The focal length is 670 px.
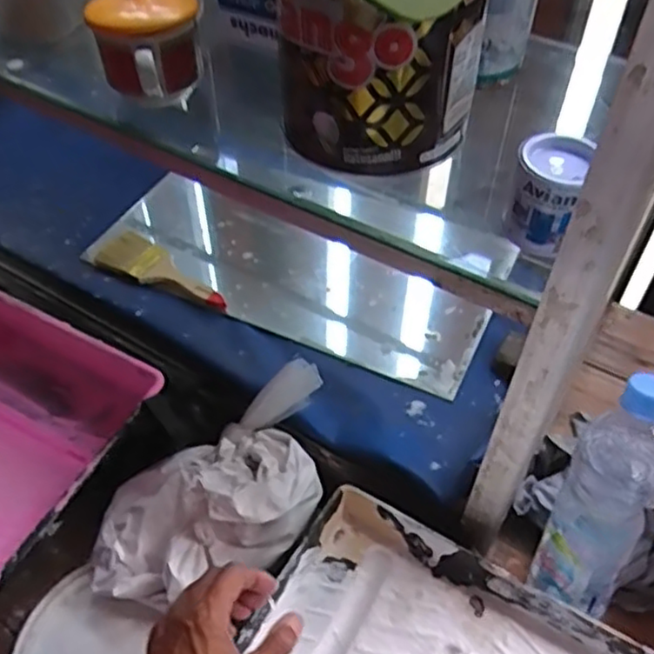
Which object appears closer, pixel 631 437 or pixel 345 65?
pixel 345 65

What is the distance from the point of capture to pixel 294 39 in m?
0.466

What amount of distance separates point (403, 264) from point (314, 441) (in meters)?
0.275

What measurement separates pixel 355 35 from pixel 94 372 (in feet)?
1.592

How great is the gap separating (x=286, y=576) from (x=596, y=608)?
26.1cm

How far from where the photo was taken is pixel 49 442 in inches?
28.39

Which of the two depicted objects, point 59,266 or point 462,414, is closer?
point 462,414

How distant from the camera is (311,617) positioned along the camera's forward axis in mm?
573

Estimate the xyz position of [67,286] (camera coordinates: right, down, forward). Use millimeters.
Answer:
(-313, -49, 814)

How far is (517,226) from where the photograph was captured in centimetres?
45.0

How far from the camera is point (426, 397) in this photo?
0.721 metres

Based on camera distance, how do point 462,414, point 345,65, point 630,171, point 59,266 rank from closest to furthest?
1. point 630,171
2. point 345,65
3. point 462,414
4. point 59,266

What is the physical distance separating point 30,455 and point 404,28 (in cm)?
56.0

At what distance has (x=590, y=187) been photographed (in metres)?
0.316

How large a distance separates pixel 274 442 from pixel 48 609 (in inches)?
9.83

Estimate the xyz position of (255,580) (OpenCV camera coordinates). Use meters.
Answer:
(-0.053, 0.188, 0.501)

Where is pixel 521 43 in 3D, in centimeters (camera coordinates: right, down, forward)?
(17.0, -24.8, 59.1)

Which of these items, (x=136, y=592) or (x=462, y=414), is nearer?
(x=136, y=592)

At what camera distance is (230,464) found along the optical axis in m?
0.630

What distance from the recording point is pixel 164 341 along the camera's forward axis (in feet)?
2.492

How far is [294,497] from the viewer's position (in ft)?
2.011

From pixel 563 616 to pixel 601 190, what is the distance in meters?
0.386

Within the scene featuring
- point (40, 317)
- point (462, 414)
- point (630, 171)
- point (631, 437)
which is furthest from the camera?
point (40, 317)
